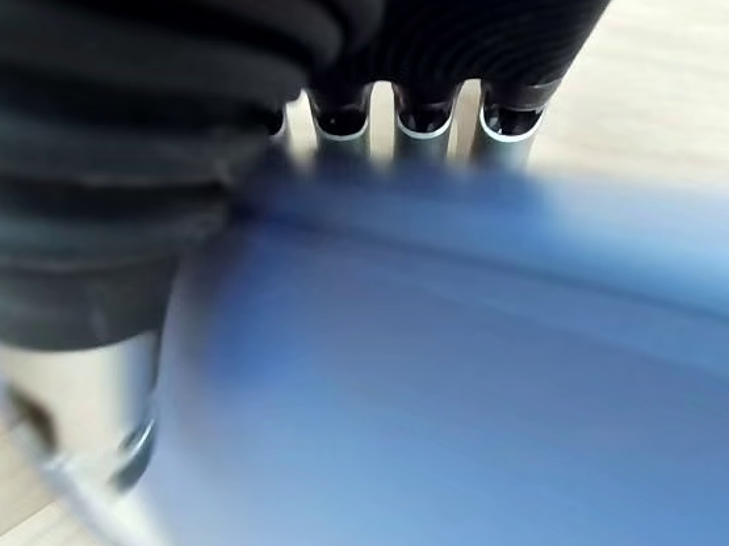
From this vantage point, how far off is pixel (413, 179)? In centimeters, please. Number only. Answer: 9.7
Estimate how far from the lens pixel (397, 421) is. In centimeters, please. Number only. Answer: 11.0
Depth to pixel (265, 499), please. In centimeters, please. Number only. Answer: 14.0
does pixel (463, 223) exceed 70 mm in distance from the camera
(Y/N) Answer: Y.
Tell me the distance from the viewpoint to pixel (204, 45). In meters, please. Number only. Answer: 0.055
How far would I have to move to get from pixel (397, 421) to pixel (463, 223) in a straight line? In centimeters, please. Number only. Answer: 5.5
